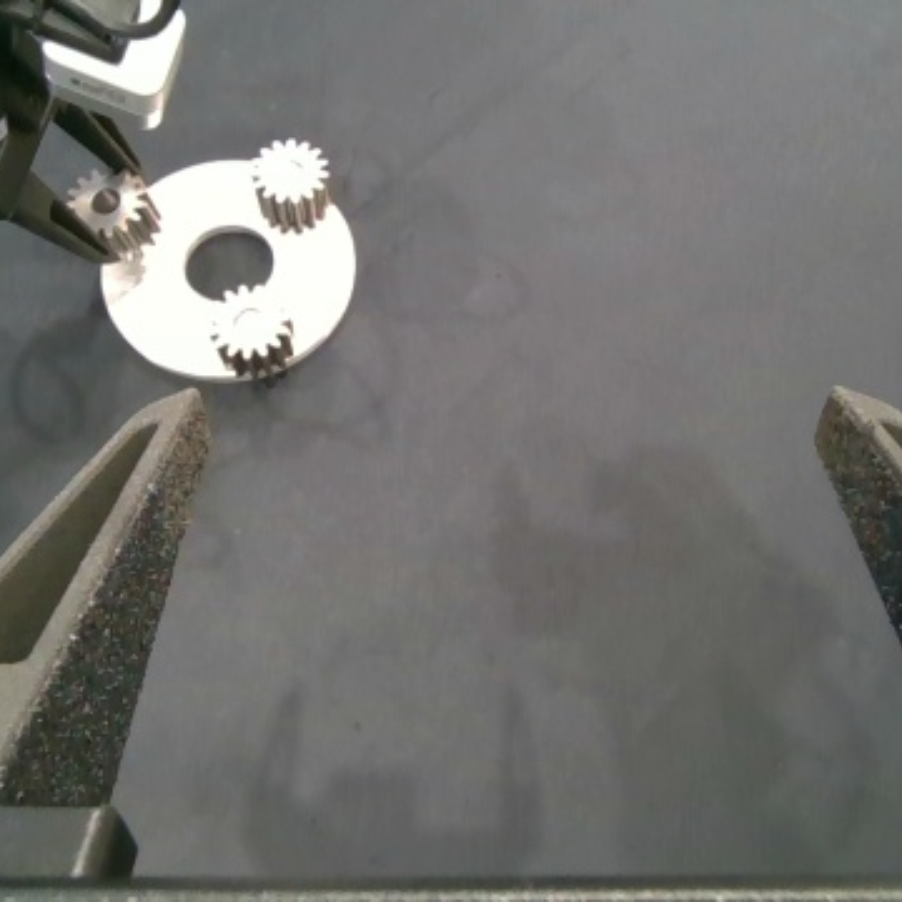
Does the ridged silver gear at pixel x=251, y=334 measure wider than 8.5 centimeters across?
nope
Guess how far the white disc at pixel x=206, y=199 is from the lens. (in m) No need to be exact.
Looks like 0.46 meters.
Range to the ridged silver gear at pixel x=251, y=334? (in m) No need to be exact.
About 0.41 meters from the camera.
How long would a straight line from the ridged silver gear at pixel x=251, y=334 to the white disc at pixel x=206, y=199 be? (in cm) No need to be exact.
Roughly 11 centimeters in a straight line.
